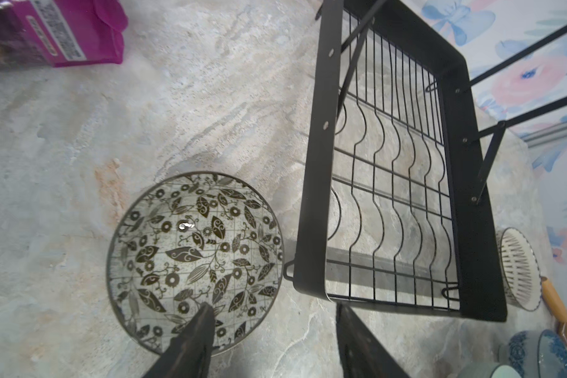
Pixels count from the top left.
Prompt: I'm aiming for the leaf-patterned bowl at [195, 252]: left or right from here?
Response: left

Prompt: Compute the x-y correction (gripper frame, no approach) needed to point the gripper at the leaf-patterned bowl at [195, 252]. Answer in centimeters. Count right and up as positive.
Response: [-7, -4]

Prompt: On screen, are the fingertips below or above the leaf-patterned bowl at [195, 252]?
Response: below

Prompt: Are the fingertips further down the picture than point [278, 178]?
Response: yes

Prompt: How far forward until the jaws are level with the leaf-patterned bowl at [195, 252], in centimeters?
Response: 9

